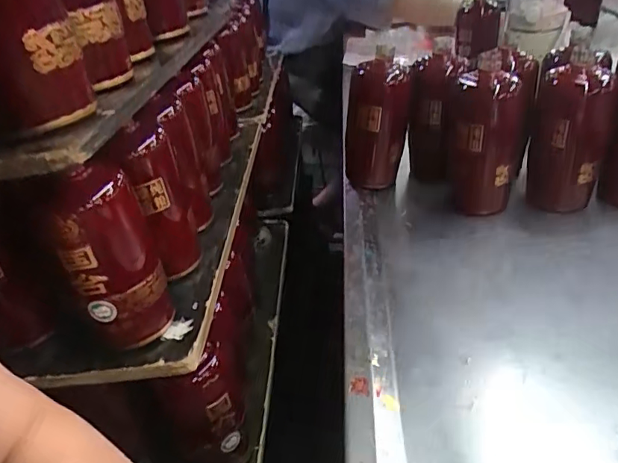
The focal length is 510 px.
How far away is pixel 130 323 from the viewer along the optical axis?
0.462 metres

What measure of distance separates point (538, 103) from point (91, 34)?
0.505 meters

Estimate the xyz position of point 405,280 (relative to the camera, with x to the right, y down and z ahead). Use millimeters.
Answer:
(105, 53, 555)

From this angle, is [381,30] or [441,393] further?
[381,30]

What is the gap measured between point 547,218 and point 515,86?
167 mm

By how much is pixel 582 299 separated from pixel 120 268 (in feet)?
1.494

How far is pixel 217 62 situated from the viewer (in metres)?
0.816

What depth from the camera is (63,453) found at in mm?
325

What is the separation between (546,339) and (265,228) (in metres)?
0.637

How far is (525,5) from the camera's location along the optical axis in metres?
1.033

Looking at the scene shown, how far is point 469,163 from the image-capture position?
0.717 metres

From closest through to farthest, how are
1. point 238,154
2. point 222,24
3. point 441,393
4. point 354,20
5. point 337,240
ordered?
point 441,393 → point 238,154 → point 222,24 → point 354,20 → point 337,240

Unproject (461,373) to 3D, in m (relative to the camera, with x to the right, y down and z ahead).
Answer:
(0.133, 0.123, 0.446)

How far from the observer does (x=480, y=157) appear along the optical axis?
711mm

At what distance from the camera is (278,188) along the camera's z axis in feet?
4.406

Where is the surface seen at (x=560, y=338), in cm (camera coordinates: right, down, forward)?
(23.1, 9.8, 47.2)

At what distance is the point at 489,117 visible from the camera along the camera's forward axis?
2.128 feet

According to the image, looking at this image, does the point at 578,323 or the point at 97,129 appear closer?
the point at 97,129

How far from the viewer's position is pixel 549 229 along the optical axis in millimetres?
623

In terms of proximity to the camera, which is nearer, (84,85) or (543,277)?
(84,85)

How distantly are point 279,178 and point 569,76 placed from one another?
2.699 feet

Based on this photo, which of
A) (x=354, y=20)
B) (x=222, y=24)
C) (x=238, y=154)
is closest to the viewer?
(x=238, y=154)

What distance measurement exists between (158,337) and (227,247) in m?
0.155
